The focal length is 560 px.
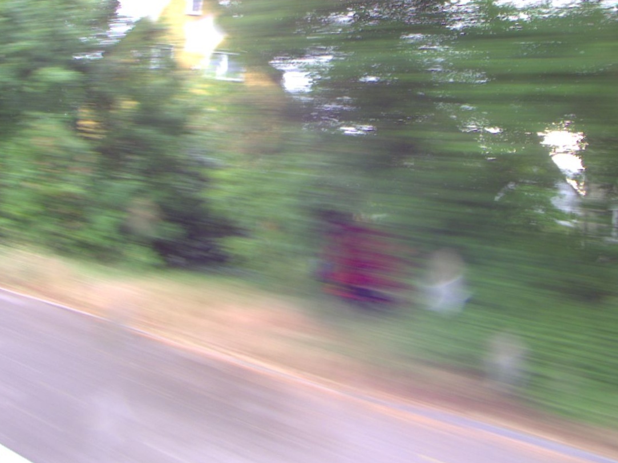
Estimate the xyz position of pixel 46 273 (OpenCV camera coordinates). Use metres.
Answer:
(-3.36, 0.52, 7.24)

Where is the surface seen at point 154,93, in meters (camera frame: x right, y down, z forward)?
(-3.19, -2.73, 11.61)

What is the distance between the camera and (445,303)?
492 centimetres

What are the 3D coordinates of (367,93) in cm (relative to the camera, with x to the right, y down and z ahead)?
(49, -111, 469)

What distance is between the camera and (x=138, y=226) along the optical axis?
10.4 m

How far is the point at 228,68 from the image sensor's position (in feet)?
18.5

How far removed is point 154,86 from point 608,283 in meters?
10.4

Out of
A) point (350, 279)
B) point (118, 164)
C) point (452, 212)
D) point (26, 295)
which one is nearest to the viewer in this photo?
point (452, 212)

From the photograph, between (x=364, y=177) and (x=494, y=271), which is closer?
(x=494, y=271)

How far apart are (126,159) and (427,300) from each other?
351 inches

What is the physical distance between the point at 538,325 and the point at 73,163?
309 inches

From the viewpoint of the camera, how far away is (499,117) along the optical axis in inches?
145

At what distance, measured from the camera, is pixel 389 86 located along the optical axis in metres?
4.67

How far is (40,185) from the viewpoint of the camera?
358 inches

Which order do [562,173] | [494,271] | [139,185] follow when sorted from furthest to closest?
[139,185] → [494,271] → [562,173]

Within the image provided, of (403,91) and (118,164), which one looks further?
(118,164)

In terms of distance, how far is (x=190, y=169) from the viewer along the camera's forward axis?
1287cm

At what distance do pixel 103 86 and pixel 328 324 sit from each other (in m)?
6.75

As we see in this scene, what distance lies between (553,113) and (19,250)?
303 inches

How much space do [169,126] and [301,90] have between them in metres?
7.28

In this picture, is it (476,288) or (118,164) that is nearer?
(476,288)

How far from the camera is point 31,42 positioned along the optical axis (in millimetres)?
9429

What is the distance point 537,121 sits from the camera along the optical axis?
3.81 m
